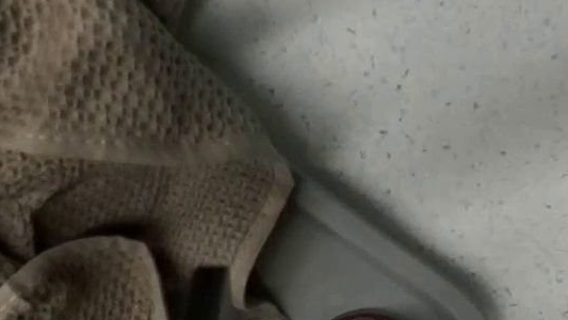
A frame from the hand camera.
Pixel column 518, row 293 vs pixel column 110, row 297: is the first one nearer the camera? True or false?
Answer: false
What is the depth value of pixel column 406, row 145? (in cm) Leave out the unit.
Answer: 32.6
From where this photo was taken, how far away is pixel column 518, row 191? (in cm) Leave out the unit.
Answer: 33.6
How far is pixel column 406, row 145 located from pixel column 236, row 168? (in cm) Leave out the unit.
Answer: 7.5
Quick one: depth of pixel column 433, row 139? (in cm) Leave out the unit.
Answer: 32.5
